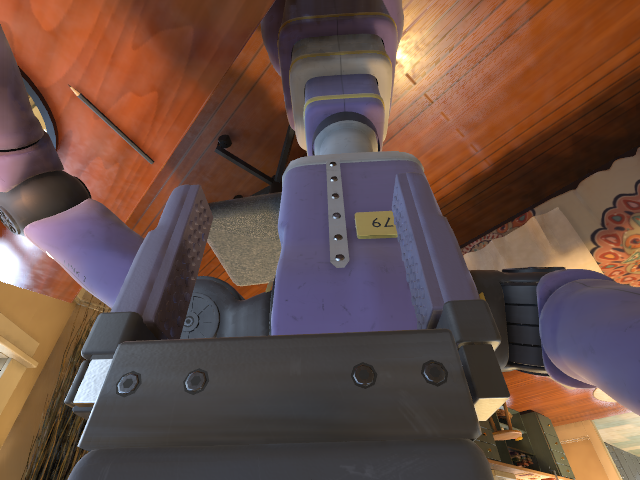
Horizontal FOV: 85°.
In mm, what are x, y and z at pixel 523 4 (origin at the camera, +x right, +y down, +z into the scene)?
(663, -768, 1131)

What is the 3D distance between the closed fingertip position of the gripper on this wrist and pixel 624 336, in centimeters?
19.3

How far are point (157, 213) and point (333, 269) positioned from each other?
171.3 centimetres

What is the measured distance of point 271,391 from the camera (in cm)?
6.3

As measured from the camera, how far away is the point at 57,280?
3.057ft

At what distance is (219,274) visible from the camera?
218.6 centimetres

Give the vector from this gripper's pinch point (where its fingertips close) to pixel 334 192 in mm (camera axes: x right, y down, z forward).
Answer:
(25, -40, 281)

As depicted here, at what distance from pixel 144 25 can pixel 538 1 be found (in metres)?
1.241

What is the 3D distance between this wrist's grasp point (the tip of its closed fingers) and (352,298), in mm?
173

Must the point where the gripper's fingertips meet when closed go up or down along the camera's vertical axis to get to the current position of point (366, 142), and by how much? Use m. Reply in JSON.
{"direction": "up", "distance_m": 0.144}

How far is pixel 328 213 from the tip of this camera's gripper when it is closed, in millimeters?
254

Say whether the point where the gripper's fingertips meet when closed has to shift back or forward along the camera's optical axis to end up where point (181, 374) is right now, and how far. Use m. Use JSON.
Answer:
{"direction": "back", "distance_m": 0.063}

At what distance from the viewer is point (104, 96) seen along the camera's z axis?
1.848ft

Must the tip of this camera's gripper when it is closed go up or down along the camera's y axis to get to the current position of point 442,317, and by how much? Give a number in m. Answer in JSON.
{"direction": "down", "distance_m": 0.036}

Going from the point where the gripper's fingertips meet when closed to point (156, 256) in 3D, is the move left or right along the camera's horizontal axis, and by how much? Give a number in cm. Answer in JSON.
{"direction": "left", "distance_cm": 4.0}

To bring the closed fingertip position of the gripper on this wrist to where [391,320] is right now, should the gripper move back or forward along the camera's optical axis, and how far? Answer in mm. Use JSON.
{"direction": "forward", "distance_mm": 144}

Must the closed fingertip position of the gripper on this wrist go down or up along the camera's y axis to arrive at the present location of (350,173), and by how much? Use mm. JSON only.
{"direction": "up", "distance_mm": 69}

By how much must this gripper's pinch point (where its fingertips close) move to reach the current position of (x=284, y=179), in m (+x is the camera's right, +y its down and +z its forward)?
(-0.040, -0.065, 0.339)

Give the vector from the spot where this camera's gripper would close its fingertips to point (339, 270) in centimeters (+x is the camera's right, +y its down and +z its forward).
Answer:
(2.5, 4.4, 18.0)

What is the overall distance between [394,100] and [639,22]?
833 mm
